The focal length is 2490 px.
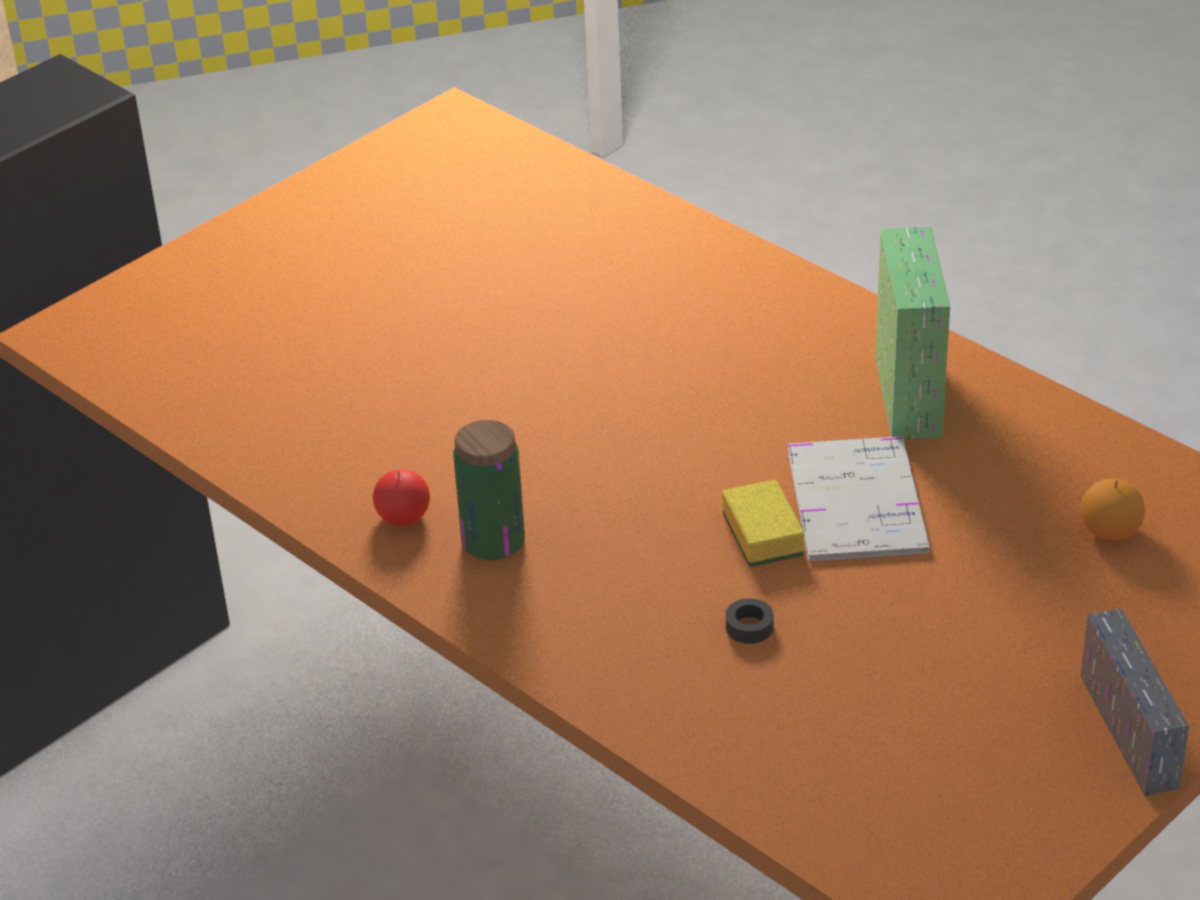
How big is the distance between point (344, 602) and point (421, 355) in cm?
101.9

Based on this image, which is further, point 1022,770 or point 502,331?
point 502,331

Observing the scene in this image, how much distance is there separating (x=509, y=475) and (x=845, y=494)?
0.402 meters

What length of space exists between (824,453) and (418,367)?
1.744 feet

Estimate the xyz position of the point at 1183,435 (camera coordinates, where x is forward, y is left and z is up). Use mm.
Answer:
(4306, -1009, 25)

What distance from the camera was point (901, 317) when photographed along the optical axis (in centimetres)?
284.3

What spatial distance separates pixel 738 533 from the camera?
2.807 metres

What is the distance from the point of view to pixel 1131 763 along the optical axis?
2522mm

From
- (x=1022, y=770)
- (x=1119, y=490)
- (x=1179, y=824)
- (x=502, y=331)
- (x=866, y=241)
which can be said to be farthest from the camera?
(x=866, y=241)

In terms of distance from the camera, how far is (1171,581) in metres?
2.746

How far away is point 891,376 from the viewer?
9.597 ft

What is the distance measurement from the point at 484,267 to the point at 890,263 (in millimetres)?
609

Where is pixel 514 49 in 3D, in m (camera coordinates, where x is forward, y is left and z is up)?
(5.424, 0.186, 0.872)

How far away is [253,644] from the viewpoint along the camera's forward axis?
156.87 inches

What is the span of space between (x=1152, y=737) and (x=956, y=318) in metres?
2.213

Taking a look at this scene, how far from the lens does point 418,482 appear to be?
9.328 ft

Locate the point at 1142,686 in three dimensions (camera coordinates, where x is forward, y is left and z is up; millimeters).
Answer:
(2493, -543, -237)

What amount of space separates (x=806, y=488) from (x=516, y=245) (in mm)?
635

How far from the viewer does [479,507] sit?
2760mm

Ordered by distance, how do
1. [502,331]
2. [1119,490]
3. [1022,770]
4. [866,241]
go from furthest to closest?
[866,241]
[502,331]
[1119,490]
[1022,770]

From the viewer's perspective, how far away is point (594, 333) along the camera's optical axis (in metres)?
3.145

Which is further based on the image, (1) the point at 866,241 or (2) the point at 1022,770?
(1) the point at 866,241
